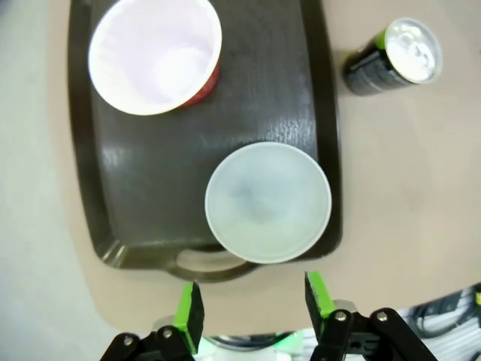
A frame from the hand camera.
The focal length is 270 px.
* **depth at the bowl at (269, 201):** 0.290 m.
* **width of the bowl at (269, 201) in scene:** 0.113 m.
